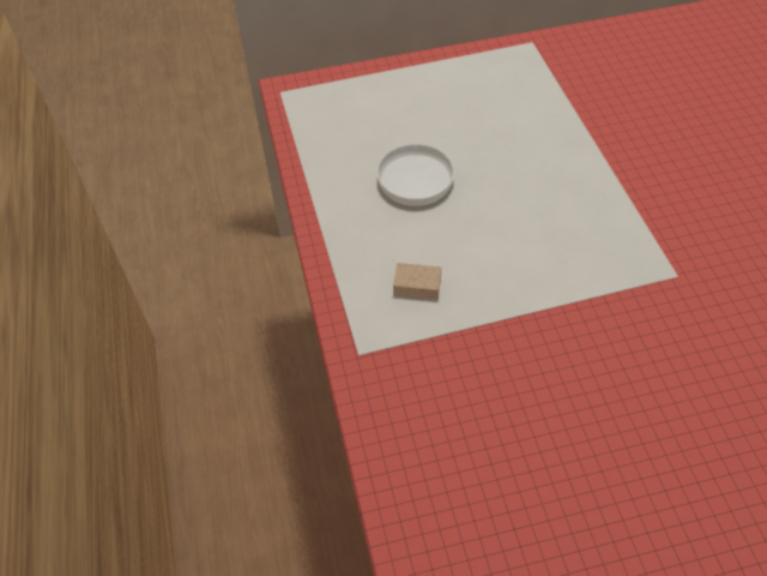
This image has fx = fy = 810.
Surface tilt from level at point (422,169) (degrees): 0°
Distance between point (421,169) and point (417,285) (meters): 0.218 m
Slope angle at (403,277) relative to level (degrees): 0°
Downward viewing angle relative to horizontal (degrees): 53°
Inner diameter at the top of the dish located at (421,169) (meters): 0.104 m
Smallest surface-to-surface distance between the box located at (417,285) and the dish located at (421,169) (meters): 0.110 m
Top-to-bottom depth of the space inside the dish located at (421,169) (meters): 0.018 m
